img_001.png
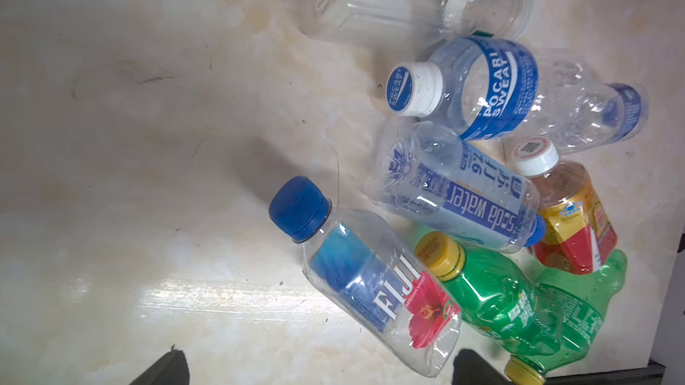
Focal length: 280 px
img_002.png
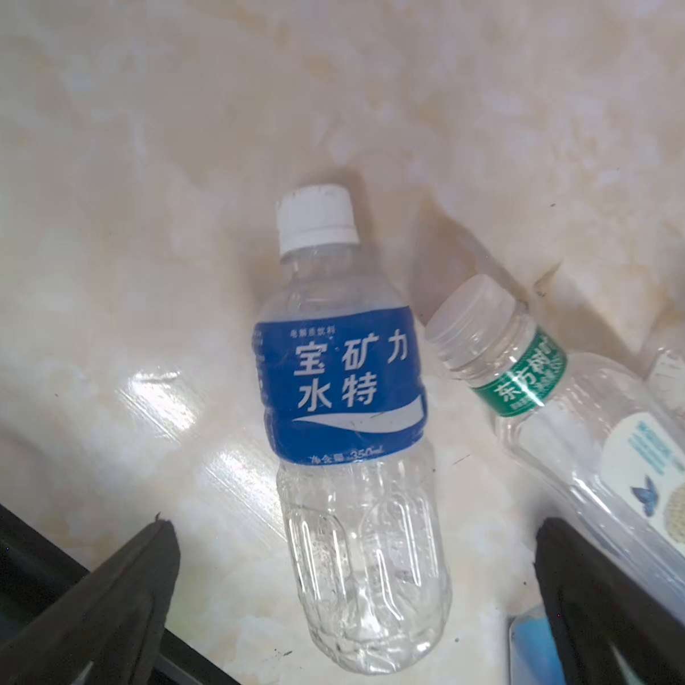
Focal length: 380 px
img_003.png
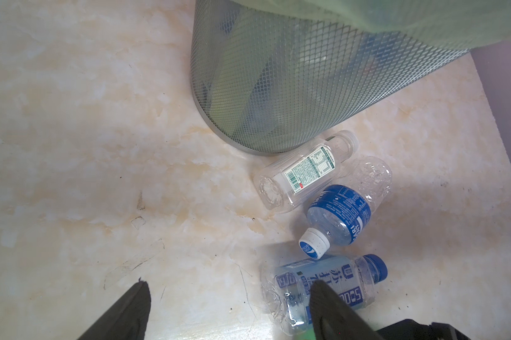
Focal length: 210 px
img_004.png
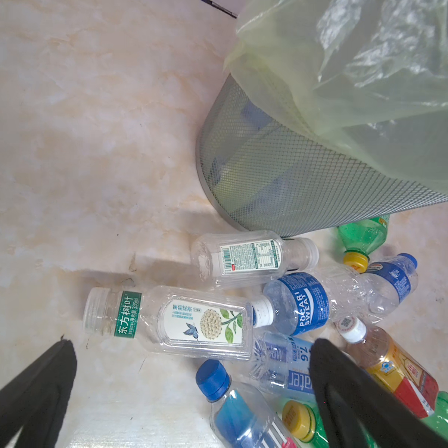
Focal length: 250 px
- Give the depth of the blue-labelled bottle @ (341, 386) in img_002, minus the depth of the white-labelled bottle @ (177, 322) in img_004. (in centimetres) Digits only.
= -10.7
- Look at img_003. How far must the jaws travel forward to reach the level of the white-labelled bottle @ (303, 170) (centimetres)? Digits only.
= 16.1
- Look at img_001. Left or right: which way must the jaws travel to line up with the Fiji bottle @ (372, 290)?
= right
